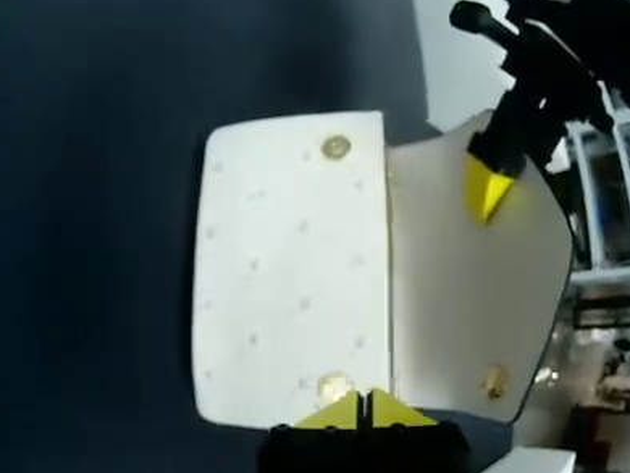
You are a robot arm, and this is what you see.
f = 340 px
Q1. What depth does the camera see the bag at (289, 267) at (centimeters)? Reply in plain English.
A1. In camera coordinates, the bag at (289, 267) has a depth of 20.5 cm.

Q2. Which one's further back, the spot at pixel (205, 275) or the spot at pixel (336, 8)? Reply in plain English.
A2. Measured from the camera, the farther of the spot at pixel (205, 275) and the spot at pixel (336, 8) is the spot at pixel (336, 8).

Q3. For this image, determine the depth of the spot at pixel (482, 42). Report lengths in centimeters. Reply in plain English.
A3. The camera's distance to the spot at pixel (482, 42) comes out to 39.7 cm.

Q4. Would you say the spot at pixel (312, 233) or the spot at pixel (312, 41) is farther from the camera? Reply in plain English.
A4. Checking the spot at pixel (312, 233) against the spot at pixel (312, 41), the farther from the camera turns out to be the spot at pixel (312, 41).

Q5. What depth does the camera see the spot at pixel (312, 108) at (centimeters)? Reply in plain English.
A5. The estimated depth of the spot at pixel (312, 108) from the camera is 34.2 cm.

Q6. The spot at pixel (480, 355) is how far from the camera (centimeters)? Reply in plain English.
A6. From the look of it, the spot at pixel (480, 355) is 17.4 cm from the camera.

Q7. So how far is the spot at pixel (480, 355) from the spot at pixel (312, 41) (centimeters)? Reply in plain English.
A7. From the spot at pixel (480, 355) to the spot at pixel (312, 41) it is 36.8 cm.

